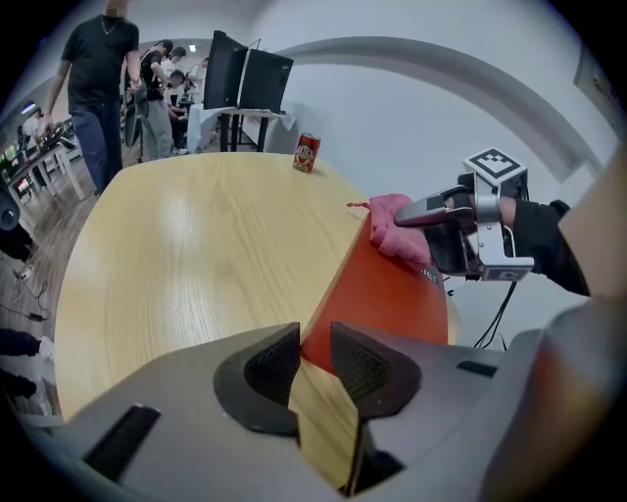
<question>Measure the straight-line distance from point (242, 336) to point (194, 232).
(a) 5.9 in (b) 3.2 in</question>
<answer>a</answer>
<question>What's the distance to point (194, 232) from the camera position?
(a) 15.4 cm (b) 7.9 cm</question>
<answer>a</answer>
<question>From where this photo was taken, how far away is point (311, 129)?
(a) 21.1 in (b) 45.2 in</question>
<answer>b</answer>
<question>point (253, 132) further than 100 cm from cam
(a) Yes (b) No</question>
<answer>a</answer>
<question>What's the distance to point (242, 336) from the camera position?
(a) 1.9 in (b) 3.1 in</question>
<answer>b</answer>
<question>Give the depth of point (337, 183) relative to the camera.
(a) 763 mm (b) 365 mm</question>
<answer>b</answer>
